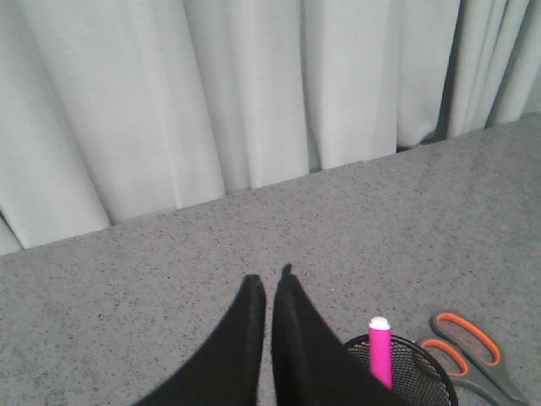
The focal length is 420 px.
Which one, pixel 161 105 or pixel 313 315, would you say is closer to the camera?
pixel 313 315

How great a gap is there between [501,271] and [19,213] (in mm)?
561

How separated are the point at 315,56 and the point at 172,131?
0.207 meters

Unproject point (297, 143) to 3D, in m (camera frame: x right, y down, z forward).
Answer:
(0.037, -0.061, 0.593)

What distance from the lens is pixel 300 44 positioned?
52.4 cm

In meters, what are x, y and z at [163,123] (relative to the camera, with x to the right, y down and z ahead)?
(-0.123, -0.072, 0.479)

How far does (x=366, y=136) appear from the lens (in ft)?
2.036

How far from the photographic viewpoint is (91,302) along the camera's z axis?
18.10 inches

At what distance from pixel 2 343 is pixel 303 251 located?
1.090 feet

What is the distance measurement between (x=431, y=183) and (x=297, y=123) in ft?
0.710

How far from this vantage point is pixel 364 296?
1.516ft

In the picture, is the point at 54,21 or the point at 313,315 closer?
the point at 313,315

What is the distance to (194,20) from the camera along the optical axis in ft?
1.502

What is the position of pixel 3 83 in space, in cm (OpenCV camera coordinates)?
(-25.4, -9.8, 40.0)

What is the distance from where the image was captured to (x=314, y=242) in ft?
1.719

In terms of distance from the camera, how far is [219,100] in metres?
0.523

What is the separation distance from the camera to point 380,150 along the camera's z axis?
2.152 ft

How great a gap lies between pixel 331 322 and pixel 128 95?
33.6cm

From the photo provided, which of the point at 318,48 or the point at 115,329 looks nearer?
the point at 115,329

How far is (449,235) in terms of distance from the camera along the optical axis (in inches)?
20.85

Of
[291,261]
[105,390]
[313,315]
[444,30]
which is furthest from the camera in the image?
[444,30]

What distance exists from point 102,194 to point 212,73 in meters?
0.214

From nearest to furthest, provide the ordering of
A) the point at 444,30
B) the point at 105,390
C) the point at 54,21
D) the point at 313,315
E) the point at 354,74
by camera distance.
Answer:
the point at 313,315 → the point at 105,390 → the point at 54,21 → the point at 354,74 → the point at 444,30
